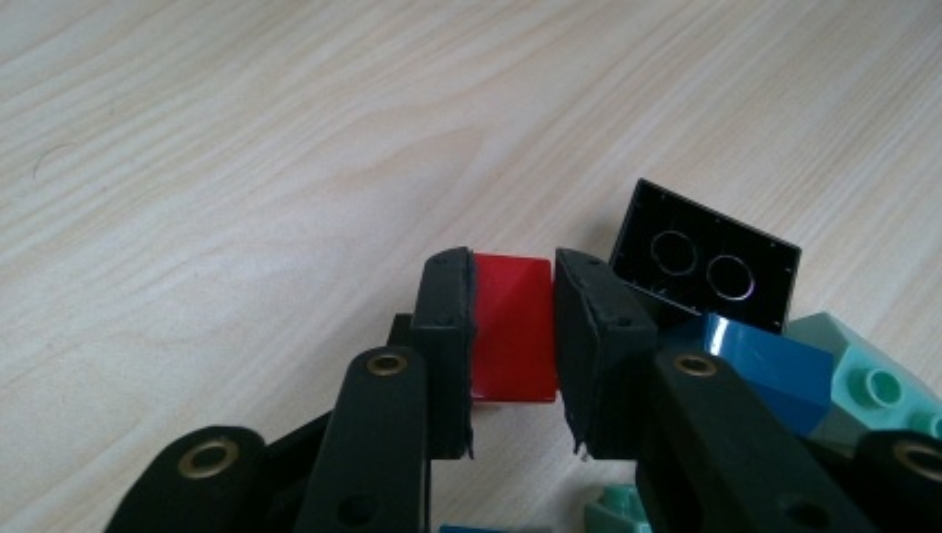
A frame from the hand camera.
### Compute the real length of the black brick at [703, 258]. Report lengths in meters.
0.048 meters.

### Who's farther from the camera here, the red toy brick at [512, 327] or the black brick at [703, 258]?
The black brick.

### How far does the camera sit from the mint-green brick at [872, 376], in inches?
4.4 inches.

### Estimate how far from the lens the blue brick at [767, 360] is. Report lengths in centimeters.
11.0 centimeters.

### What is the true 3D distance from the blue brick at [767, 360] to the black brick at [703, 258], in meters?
0.031 meters.

